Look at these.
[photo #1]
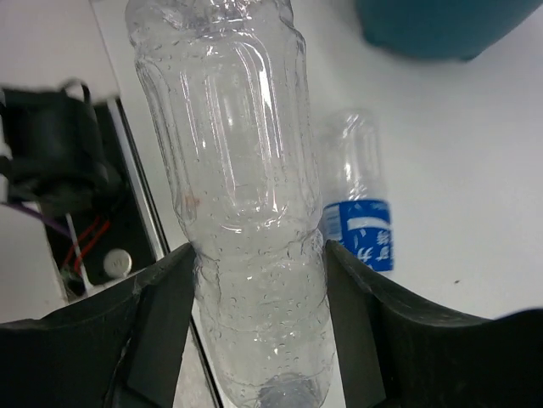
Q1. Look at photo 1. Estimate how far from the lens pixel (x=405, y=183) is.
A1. 36.8 cm

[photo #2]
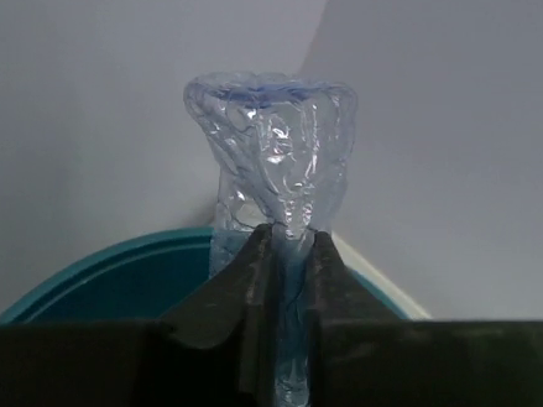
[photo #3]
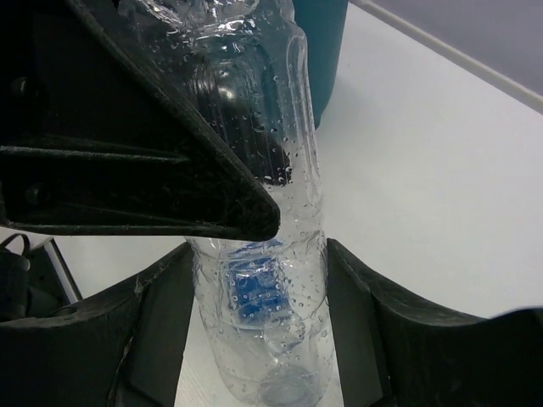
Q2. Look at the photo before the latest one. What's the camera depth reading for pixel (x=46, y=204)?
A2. 32.9 cm

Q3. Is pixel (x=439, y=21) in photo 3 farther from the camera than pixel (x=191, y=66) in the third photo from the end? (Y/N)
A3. Y

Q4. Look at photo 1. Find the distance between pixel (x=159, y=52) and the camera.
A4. 12.5 cm

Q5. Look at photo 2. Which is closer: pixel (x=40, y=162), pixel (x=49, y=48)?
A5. pixel (x=49, y=48)

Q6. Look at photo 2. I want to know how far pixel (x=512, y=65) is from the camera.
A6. 35.7 cm

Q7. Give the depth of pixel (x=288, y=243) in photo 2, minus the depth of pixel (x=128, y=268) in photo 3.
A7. -31.9 cm

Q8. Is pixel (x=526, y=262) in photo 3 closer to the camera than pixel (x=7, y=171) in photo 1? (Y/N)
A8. N

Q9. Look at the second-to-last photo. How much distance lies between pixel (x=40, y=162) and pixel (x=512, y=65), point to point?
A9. 33.8 cm

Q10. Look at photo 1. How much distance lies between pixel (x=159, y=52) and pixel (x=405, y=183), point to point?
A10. 30.9 cm

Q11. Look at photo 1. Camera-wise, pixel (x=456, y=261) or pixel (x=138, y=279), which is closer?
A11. pixel (x=138, y=279)

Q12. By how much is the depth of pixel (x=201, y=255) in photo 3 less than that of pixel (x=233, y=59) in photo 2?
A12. 23.9 cm

